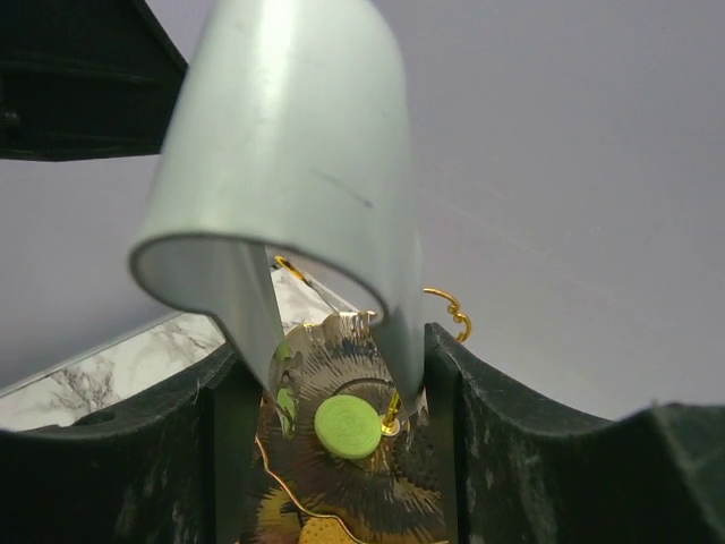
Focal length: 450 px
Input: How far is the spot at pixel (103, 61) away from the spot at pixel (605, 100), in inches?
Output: ~16.6 in
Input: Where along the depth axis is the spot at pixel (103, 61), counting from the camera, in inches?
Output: ~5.1 in
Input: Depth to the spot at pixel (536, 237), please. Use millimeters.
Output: ~502 mm
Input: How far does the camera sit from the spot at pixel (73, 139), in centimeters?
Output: ~13.2 cm
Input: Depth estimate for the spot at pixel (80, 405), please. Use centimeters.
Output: ~51.7 cm
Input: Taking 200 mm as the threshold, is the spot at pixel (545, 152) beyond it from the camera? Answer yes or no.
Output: yes
